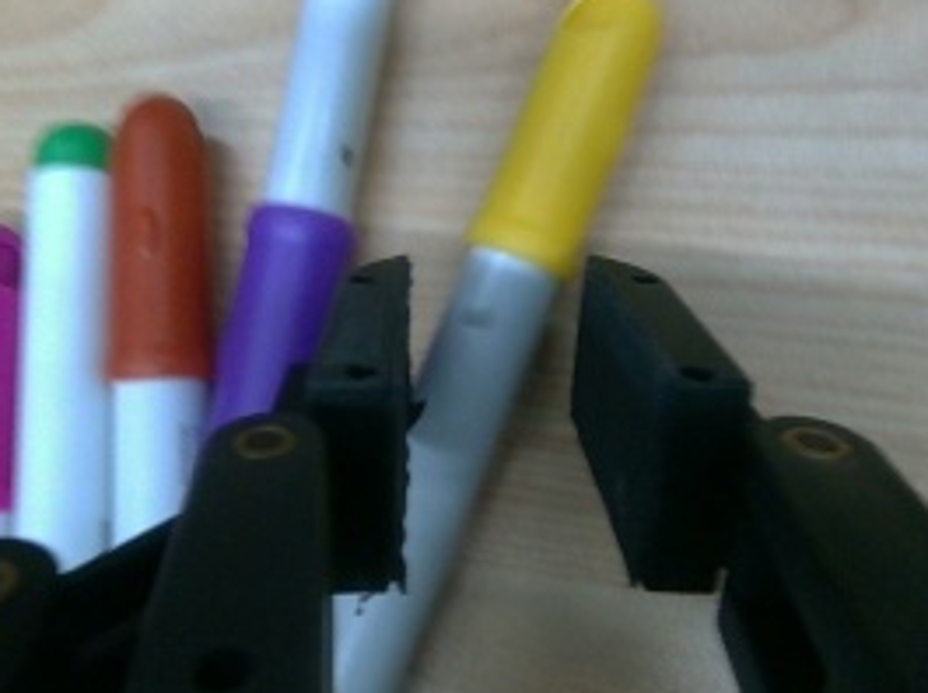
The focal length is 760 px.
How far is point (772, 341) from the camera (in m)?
0.115
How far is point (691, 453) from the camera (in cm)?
7.1
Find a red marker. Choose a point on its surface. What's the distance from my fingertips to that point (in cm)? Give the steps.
Where the fingertips would meet: pixel (479, 334), depth ≈ 11.2 cm
Red marker: pixel (159, 369), depth ≈ 11.4 cm
Ahead = object depth - fingertip depth = 11.4 - 11.2 = 0.2 cm
Right of the fingertips ≈ -4.8 cm
Down from the fingertips ≈ 0.5 cm
Straight-line distance = sqrt(ahead^2 + right^2 + down^2) = sqrt(0.2^2 + (-4.8)^2 + 0.5^2) = 4.8 cm
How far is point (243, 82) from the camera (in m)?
0.137
